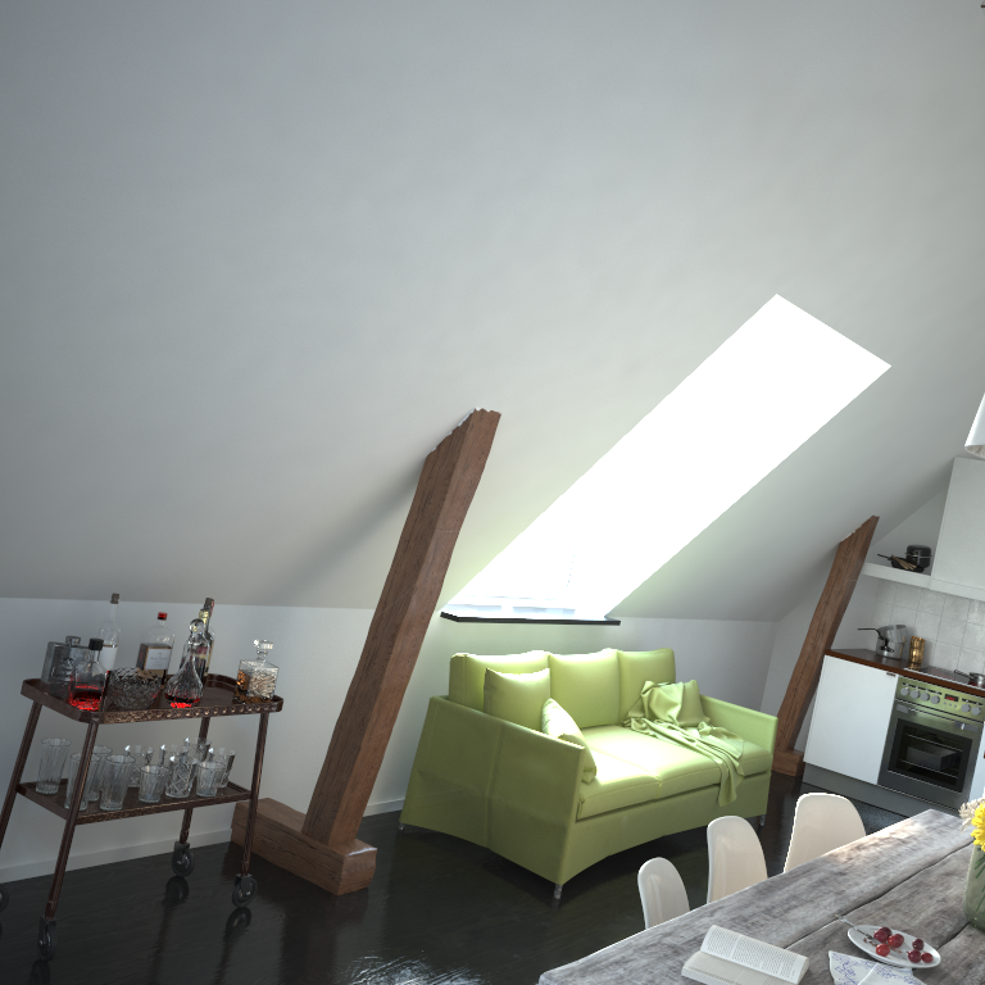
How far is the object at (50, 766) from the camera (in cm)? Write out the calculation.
Opposite edges: (56, 738), (48, 795)
Actual span ~ 17.9 cm
Span in the image = sqrt((56 - 48)**2 + (795 - 738)**2) = 58 px
Focal length ~ 1140 px
Distance = focal length * actual span / span in the image = 1140 * 17.9 / 58 = 351.8 cm
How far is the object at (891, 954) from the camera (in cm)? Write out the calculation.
Opposite edges: (848, 936), (941, 959)
Actual span ~ 21.2 cm
Span in the image = sqrt((941 - 848)**2 + (959 - 936)**2) = 96 px
Distance = focal length * actual span / span in the image = 1140 * 21.2 / 96 = 251.8 cm
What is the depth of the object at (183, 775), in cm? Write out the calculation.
Opposite edges: (189, 753), (175, 799)
Actual span ~ 15.7 cm
Span in the image = sqrt((189 - 175)**2 + (799 - 753)**2) = 48 px
Distance = focal length * actual span / span in the image = 1140 * 15.7 / 48 = 372.9 cm
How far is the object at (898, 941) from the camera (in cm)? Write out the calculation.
Opposite edges: (871, 937), (934, 960)
Actual span ~ 14.9 cm
Span in the image = sqrt((934 - 871)**2 + (960 - 937)**2) = 67 px
Distance = focal length * actual span / span in the image = 1140 * 14.9 / 67 = 253.5 cm
